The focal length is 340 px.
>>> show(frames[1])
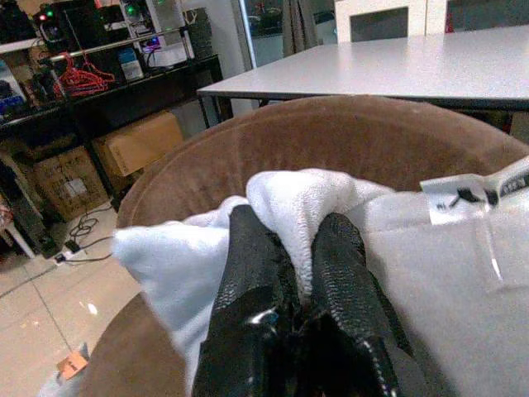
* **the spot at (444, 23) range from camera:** 1.07 metres.
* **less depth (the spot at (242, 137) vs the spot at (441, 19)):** The spot at (242, 137).
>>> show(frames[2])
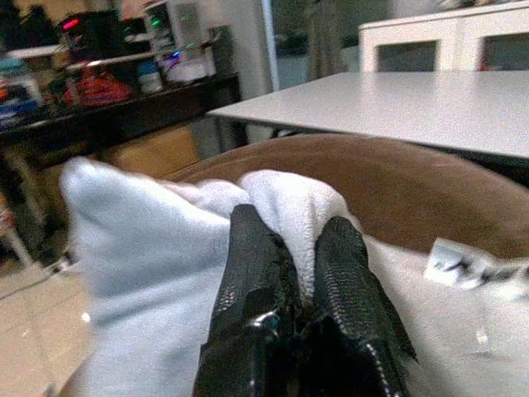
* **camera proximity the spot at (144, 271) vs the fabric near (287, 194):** The fabric near (287, 194).
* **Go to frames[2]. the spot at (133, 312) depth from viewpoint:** 0.11 metres.
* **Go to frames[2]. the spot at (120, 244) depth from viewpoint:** 0.11 metres.
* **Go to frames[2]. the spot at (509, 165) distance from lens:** 0.48 metres.
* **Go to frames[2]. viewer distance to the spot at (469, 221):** 0.40 metres.
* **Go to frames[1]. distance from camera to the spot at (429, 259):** 0.09 metres.
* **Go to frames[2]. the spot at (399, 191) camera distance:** 0.48 metres.
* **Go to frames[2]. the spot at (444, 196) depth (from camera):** 0.44 metres.
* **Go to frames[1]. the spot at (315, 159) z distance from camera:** 0.62 metres.
